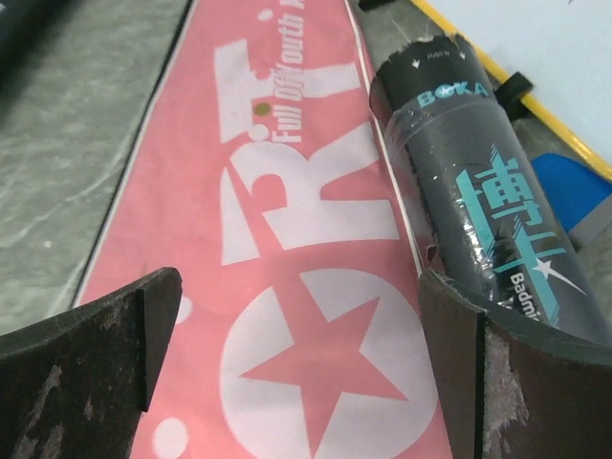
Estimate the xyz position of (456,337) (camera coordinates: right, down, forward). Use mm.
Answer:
(40, 28, 108)

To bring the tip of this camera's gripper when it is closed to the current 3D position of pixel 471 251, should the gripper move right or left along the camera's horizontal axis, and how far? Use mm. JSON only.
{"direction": "right", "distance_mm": 71}

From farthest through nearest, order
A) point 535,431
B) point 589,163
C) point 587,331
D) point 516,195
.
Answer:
1. point 589,163
2. point 516,195
3. point 587,331
4. point 535,431

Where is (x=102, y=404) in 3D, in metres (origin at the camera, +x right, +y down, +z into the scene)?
(-0.047, 0.041, 0.097)

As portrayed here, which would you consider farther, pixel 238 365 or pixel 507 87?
pixel 507 87

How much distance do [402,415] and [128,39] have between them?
0.37 metres

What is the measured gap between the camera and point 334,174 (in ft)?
0.80

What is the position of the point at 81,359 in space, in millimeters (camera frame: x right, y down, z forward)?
(-48, 28, 89)

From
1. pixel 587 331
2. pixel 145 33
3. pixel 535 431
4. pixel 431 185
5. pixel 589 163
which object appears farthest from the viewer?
pixel 145 33

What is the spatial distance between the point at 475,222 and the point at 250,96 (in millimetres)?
176

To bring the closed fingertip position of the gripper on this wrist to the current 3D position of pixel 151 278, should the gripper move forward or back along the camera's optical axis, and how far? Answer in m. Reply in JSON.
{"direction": "back", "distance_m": 0.019}

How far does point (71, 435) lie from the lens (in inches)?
3.36

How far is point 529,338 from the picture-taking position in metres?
0.08

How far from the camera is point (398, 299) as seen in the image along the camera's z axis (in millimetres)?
206

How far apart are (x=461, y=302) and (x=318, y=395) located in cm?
10.4

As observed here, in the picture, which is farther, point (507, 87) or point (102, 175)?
point (102, 175)

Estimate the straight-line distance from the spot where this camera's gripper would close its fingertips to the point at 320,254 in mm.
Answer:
68

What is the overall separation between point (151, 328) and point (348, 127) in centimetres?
18.4

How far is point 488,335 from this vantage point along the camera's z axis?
0.09m

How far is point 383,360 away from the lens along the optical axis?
0.19 m

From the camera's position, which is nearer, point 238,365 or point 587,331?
point 587,331

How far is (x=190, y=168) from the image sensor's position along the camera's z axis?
0.874ft

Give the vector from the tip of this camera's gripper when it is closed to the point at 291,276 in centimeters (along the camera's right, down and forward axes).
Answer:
(-0.5, 0.6, 6.5)

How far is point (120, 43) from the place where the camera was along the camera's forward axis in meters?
0.37

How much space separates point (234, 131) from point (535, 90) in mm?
184

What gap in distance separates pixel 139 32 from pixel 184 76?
115mm

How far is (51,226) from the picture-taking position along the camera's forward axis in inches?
11.52
